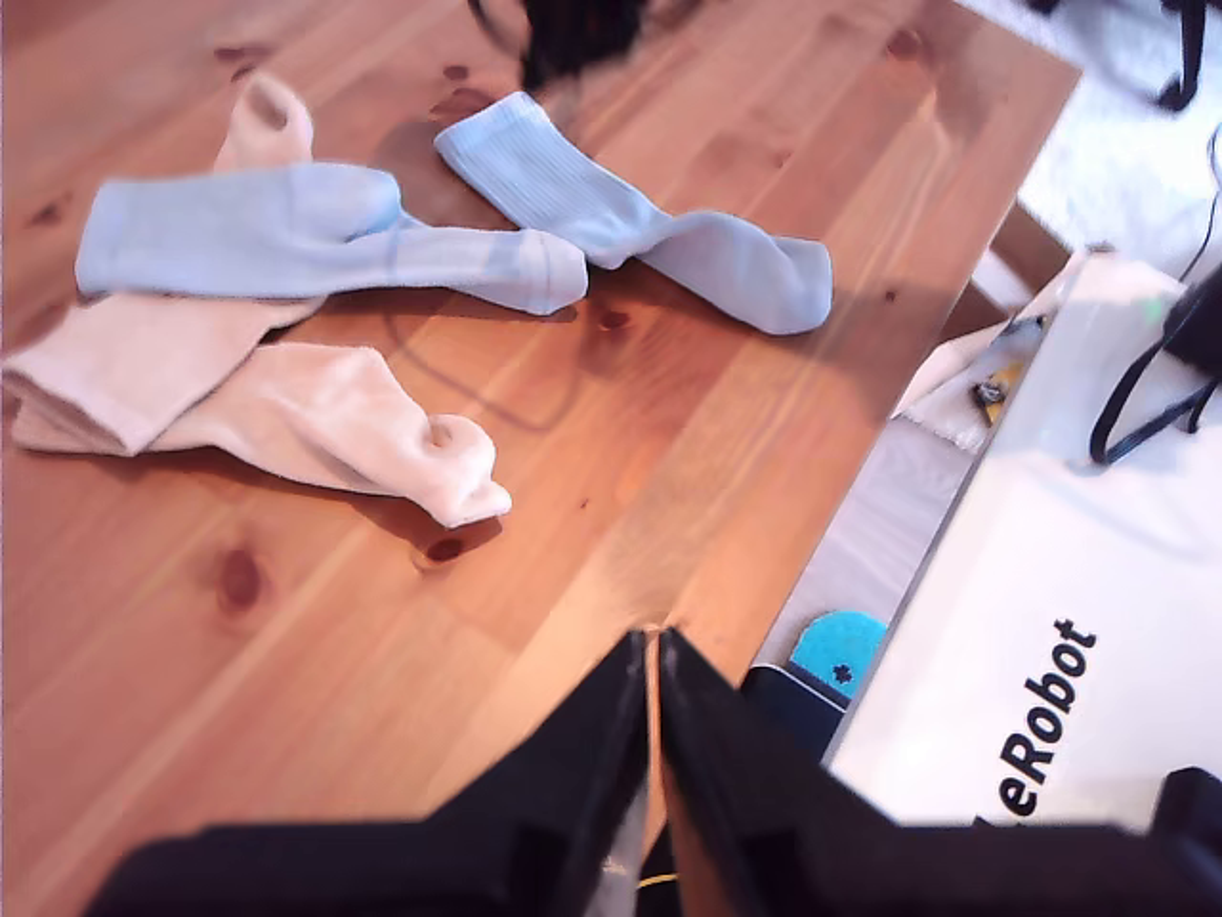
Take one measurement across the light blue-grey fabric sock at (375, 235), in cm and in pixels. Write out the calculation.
Real span: about 23.1 cm
Endpoints: (88, 222), (571, 245)
Span in pixels = sqrt((571 - 88)^2 + (245 - 222)^2) = 484 px
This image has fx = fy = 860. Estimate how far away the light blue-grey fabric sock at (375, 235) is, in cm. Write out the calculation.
Depth = focal length * real span / span in pixels = 860 * 23.1 / 484 = 41.0 cm
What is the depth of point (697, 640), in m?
0.383
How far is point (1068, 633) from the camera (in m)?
0.393
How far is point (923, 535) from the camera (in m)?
1.290
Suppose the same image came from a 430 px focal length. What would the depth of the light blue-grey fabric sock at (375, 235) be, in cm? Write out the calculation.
Depth = focal length * real span / span in pixels = 430 * 23.1 / 484 = 20.5 cm
